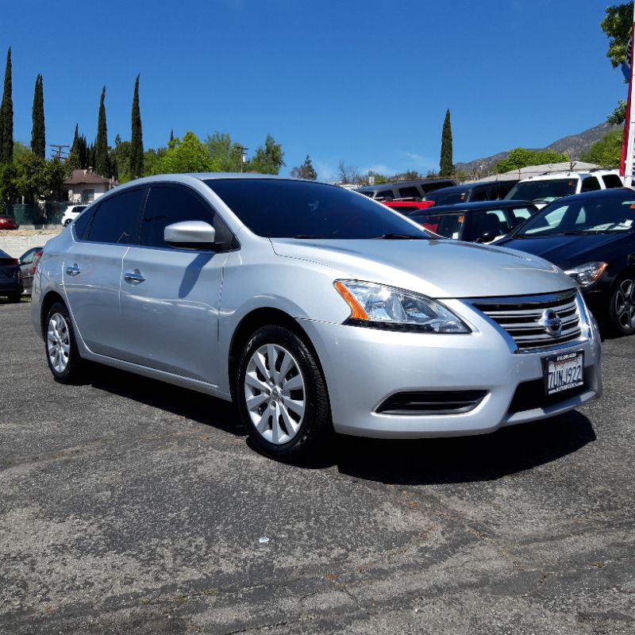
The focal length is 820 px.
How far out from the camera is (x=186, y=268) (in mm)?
4938

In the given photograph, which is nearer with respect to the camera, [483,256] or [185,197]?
[483,256]

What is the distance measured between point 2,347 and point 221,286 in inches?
210

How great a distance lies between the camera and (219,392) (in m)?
4.71

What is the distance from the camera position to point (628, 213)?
28.1ft

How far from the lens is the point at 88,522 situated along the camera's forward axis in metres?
3.53

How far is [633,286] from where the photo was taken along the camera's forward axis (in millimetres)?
8070

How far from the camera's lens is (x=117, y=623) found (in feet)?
8.64

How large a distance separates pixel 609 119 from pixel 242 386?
109 feet

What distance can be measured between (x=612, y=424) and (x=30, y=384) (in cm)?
448

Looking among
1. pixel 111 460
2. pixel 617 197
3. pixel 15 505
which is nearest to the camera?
pixel 15 505

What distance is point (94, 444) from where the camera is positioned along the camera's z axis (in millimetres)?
4801

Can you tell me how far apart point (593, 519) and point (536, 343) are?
90 cm

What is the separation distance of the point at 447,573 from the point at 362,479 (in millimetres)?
1129

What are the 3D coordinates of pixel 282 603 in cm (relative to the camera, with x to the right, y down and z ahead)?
(-12, 95, 273)

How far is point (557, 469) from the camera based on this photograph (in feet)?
13.5

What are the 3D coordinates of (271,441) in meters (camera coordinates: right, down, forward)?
(-0.24, 0.64, 4.27)

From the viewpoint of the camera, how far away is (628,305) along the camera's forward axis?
8.01 metres

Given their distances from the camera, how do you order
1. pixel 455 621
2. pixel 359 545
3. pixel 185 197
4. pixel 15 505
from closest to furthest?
pixel 455 621
pixel 359 545
pixel 15 505
pixel 185 197

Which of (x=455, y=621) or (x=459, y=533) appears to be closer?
(x=455, y=621)

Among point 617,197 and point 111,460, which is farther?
point 617,197

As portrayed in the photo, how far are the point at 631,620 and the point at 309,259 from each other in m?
2.27

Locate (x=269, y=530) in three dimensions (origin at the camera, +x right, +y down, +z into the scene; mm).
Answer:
(-197, 874, 3377)
